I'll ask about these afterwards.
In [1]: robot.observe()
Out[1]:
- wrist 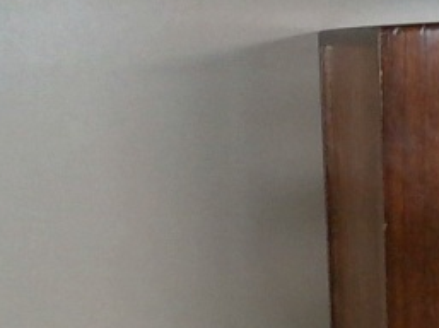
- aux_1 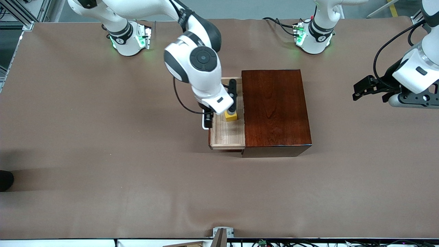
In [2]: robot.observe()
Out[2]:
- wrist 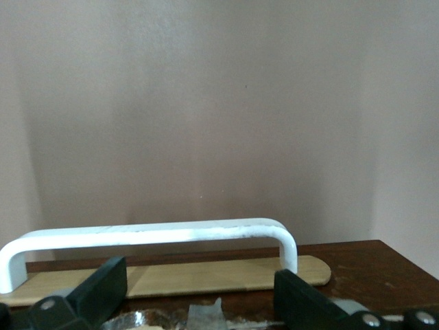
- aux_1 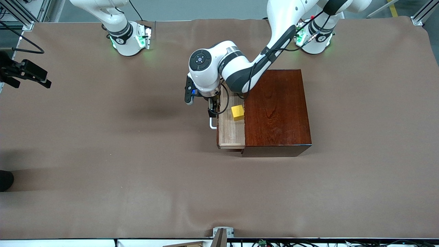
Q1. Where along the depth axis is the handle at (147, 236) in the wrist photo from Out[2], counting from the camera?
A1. Somewhere near 157 millimeters.

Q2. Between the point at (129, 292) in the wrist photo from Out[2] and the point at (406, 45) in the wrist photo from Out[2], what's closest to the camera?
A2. The point at (129, 292) in the wrist photo from Out[2] is nearer the lens.

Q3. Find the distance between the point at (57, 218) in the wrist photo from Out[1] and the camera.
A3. It's about 597 millimeters away.

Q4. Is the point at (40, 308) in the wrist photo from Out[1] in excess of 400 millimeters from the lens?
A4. Yes

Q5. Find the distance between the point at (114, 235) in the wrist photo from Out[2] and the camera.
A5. 158 millimeters, roughly.

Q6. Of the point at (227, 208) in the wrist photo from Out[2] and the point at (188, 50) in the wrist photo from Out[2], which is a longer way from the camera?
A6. The point at (227, 208) in the wrist photo from Out[2] is deeper.

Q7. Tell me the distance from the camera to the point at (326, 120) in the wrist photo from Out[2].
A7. It's 287 millimeters away.

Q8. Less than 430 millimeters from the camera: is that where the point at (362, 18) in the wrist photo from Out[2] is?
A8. Yes

